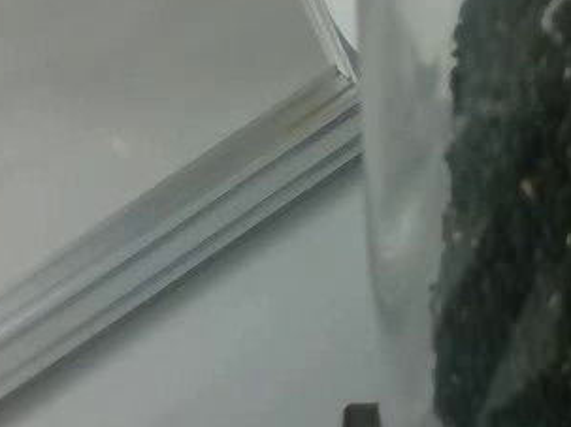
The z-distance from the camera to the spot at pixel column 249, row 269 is 95.7 cm.
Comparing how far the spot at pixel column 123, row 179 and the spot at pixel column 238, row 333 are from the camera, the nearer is the spot at pixel column 238, row 333.
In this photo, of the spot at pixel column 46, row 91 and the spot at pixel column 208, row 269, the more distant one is the spot at pixel column 46, row 91.
